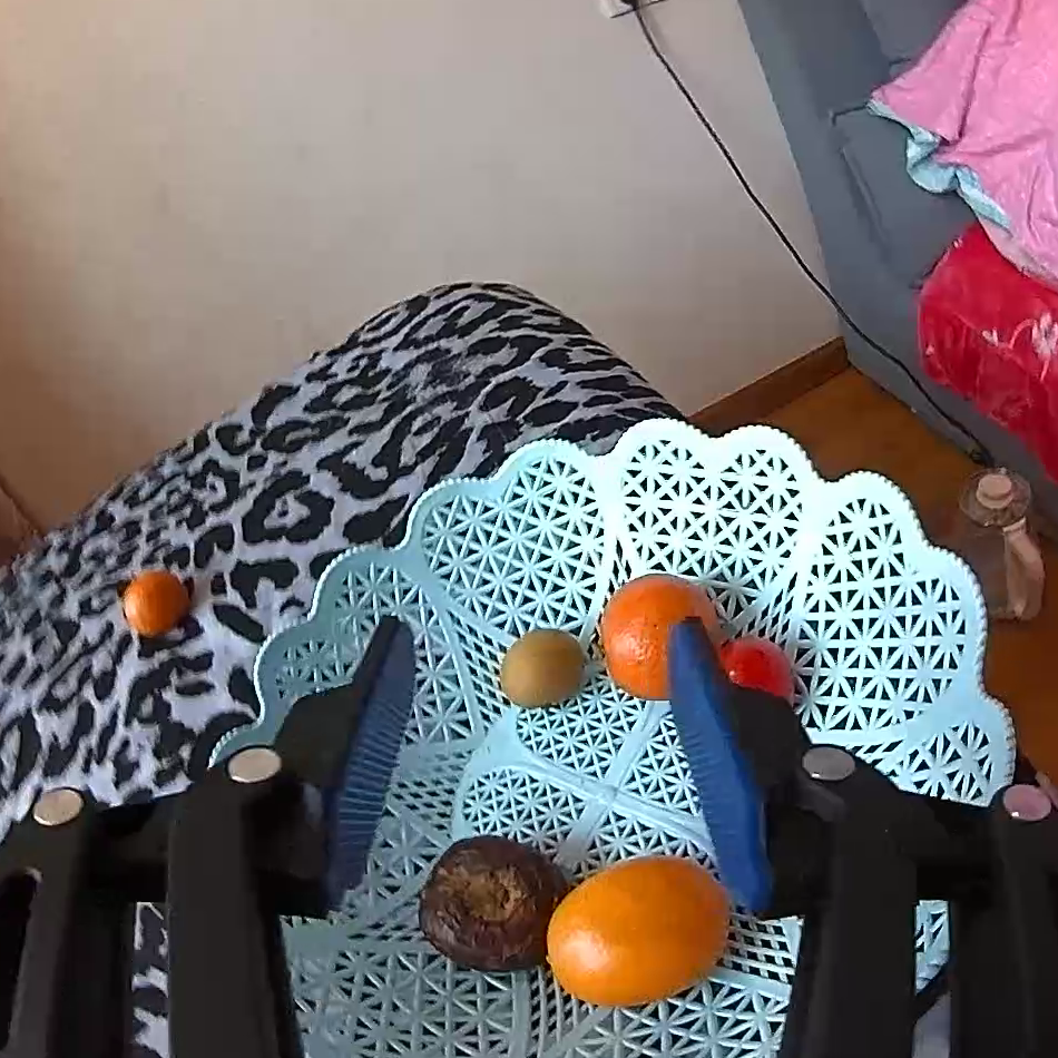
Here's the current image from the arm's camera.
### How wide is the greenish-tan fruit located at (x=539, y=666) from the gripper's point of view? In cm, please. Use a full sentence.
Edge to edge, the greenish-tan fruit located at (x=539, y=666) spans 2.8cm.

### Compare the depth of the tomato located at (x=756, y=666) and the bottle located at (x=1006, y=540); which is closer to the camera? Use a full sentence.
Of the tomato located at (x=756, y=666) and the bottle located at (x=1006, y=540), the one in front from the camera's view is the tomato.

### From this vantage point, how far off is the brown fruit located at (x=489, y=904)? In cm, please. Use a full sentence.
Looking through the camera, the brown fruit located at (x=489, y=904) is about 15.3cm away.

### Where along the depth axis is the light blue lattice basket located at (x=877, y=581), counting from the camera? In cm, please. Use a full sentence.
The light blue lattice basket located at (x=877, y=581) appears at a camera distance of 16.9cm.

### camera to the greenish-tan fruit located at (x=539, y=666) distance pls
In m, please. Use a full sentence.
From the lens, the greenish-tan fruit located at (x=539, y=666) is about 0.211m away.

